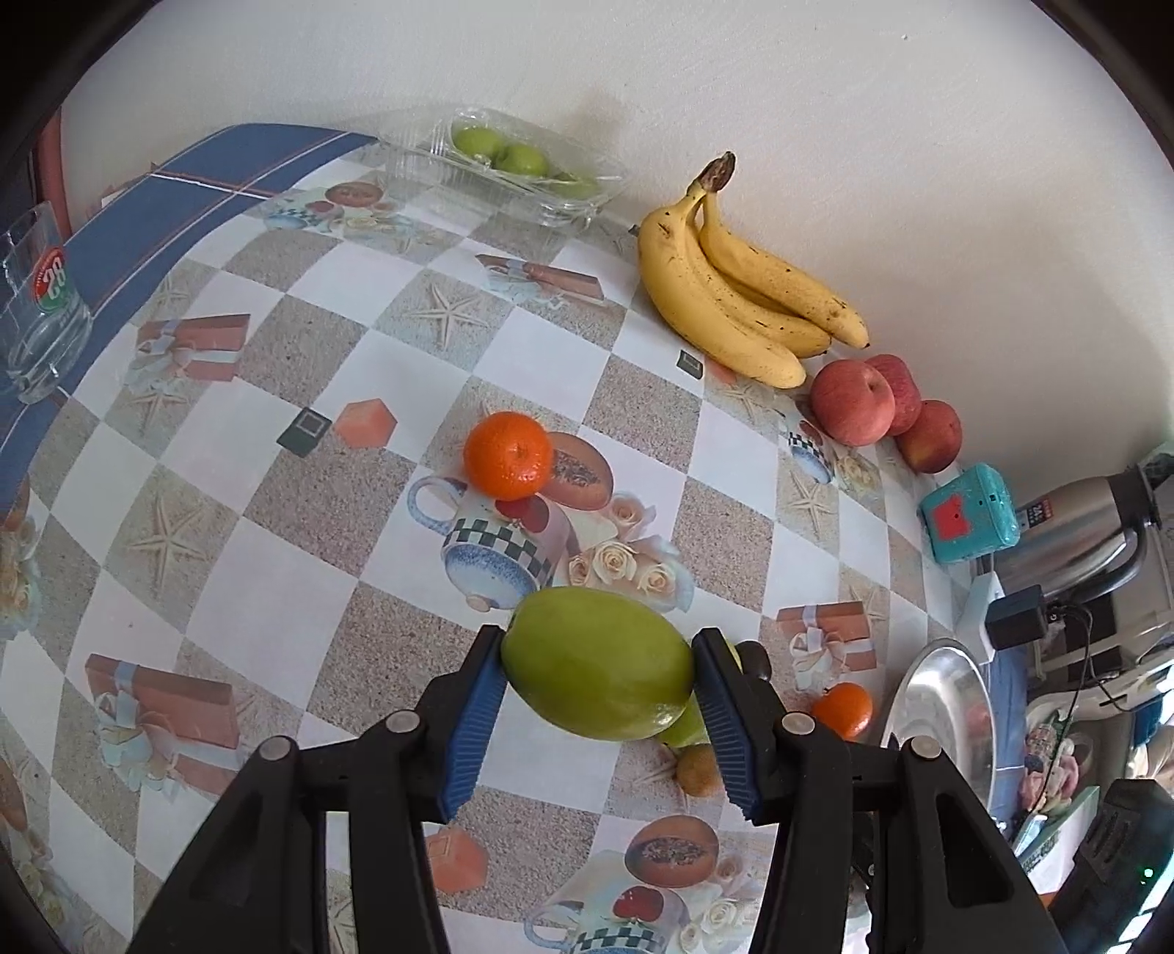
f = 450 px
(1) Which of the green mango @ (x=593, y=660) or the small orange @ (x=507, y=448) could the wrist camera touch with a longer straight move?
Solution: The small orange
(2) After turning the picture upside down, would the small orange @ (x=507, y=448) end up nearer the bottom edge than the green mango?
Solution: Yes
